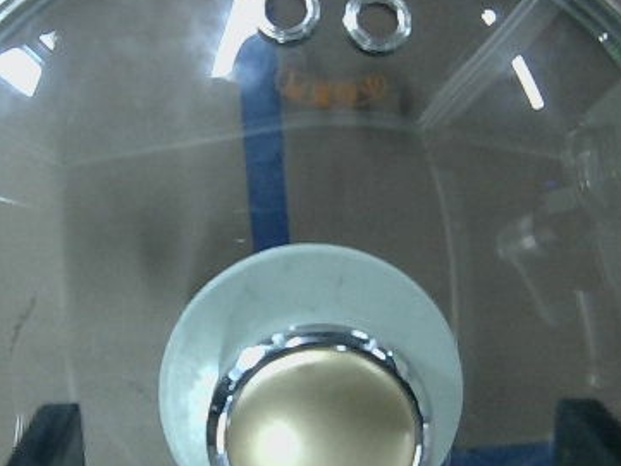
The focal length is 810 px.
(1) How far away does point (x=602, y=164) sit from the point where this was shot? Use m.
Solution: Approximately 0.217 metres.
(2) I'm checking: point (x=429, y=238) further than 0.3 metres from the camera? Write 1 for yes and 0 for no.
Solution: 0
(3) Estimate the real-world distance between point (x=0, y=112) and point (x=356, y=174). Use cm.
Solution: The distance is about 9.3 centimetres.
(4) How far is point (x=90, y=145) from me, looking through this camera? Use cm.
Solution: About 20.5 centimetres from the camera.
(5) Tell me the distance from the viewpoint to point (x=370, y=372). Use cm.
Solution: Approximately 15.4 centimetres.
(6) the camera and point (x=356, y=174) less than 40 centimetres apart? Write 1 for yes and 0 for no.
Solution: 1
